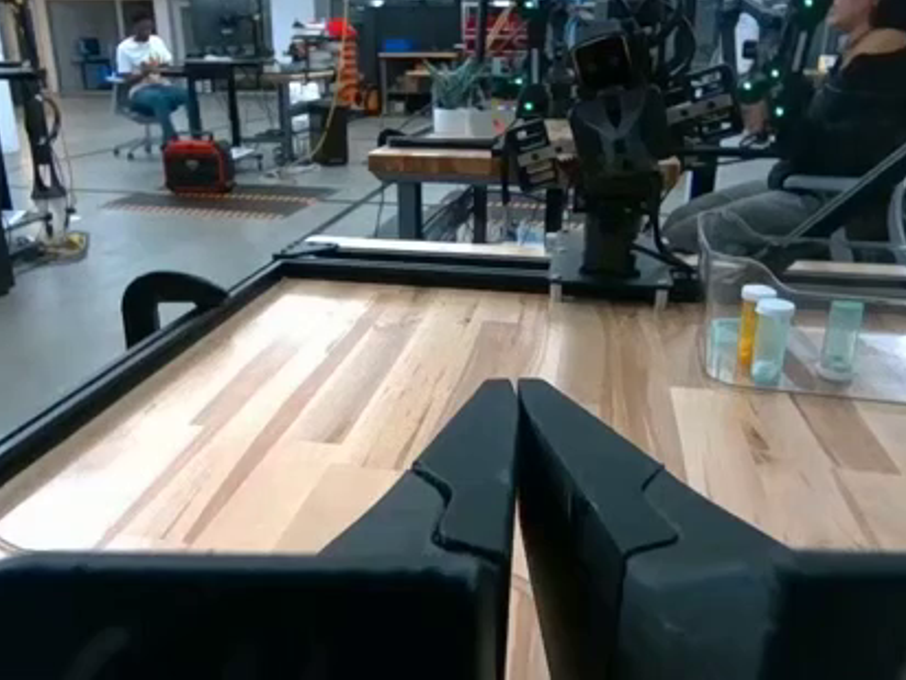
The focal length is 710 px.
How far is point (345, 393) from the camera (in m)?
0.549
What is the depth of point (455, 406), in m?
0.529
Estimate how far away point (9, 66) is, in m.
3.694
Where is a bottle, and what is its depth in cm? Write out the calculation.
Pixel: (775, 310)
Edges: (759, 384), (777, 299)
Apparent span = sqrt((777 - 759)**2 + (384 - 299)**2) = 87 px
True span ~ 7.0 cm
Distance = focal length * true span / apparent span = 710 * 7.0 / 87 = 57.1 cm
